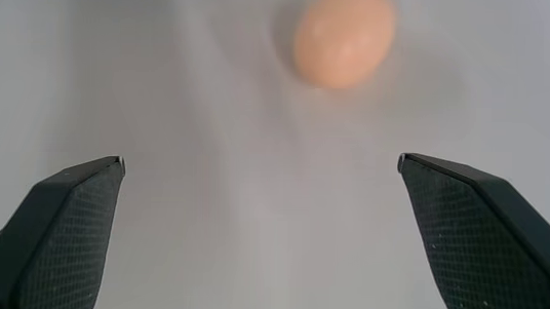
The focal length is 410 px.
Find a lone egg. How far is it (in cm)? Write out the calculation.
Pixel: (344, 34)
Edge pixels: (292, 35), (394, 35)
Apparent span = 394 − 292 = 102 px
Real span ≈ 4.8 cm
Distance = focal length × real span / apparent span = 410 × 4.8 / 102 = 19.3 cm
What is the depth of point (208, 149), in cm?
19.3
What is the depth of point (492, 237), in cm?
6.7
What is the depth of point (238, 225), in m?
0.179
